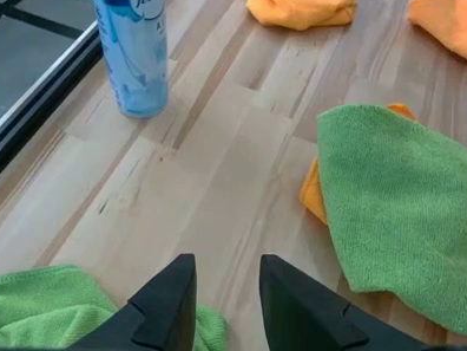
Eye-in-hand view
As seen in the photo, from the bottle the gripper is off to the right.
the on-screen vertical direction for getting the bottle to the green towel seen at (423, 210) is down
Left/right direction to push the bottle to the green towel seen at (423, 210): right.
